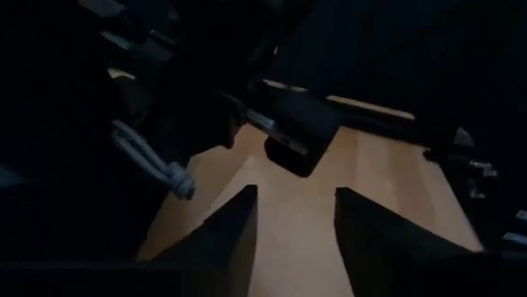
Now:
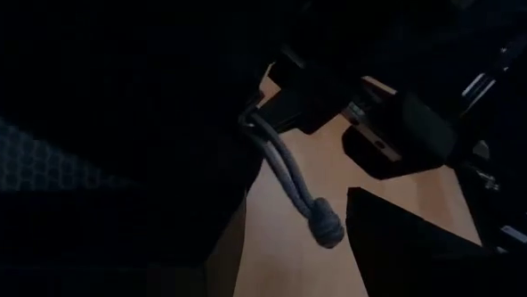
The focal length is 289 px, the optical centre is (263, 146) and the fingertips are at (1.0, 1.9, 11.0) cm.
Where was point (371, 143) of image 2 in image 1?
[280, 142]
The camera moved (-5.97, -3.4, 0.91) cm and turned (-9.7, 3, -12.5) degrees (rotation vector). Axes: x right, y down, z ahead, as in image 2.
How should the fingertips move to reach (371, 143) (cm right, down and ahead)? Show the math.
Match in image 1: (280, 142)
Lens distortion: small
Corrected for the turn = (280, 142) rotated by (9.7, -3, 12.5) degrees = (271, 95)
Disparity in x = 271 - 371 = -100 px
Pixels from centre = 271 - 263 = 8 px
Depth = (focal length * move right - pixels from centre * move ahead) / disparity = (289 * (-5.97) - 8 * 0.91) / (-100) = (-1725.33 - 7.28) / (-100) = -1732.61 / (-100) = 17.3 cm
Right of the camera = (x - centre x) * depth / focal length = (371 - 263) * 17.3 / 289 = 6.5 cm
Down from the camera = (y - centre y) * depth / focal length = (143 - 146) * 17.3 / 289 = -0.2 cm
Offset = (right, down, depth) - fingertips = (6.5, -0.2, 17.3) - (1.0, 1.9, 11.0) = (5.5, -2.1, 6.3) cm
Would closing now pinch that exact spot? no
